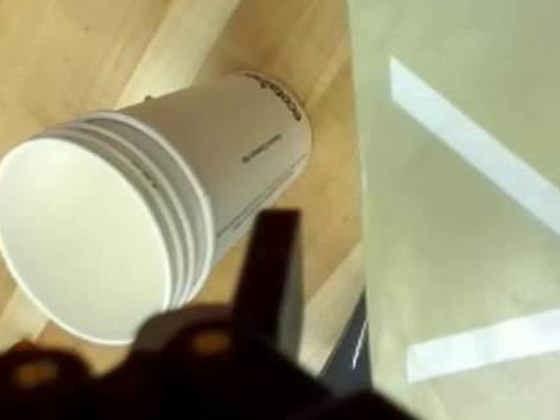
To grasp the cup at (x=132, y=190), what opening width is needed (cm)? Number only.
6.7
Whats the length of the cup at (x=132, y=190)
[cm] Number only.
13.0
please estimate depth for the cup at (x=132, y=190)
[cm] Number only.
31.4
